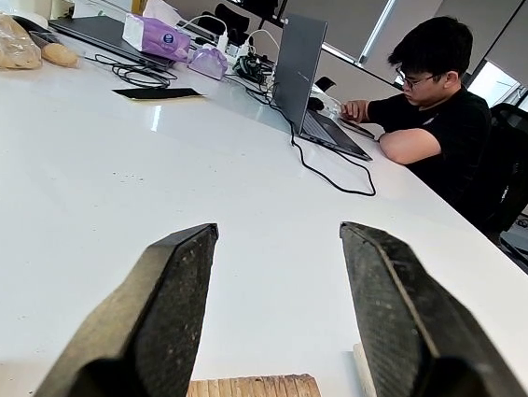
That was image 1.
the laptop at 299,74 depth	0.714 m
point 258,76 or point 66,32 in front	point 66,32
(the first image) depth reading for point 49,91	0.386 m
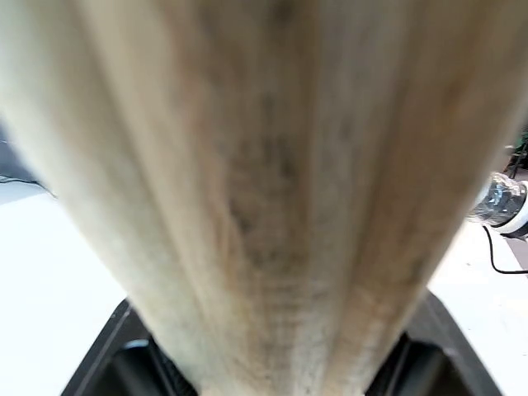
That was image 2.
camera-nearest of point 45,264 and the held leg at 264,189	the held leg at 264,189
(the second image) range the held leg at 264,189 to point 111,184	0.028 m
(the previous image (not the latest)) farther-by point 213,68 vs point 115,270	0.625 m
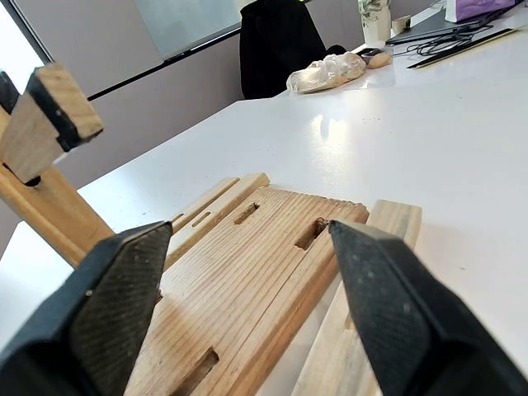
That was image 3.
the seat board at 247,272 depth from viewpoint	0.204 m
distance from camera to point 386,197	0.248 m
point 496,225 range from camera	0.183 m
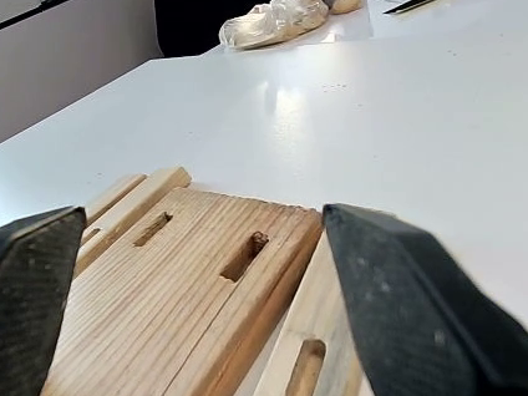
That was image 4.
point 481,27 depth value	0.447 m
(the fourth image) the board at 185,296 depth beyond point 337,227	0.108 m
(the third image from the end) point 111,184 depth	0.046 m
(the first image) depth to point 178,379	0.066 m
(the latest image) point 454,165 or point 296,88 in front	point 454,165
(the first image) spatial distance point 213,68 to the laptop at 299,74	0.269 m
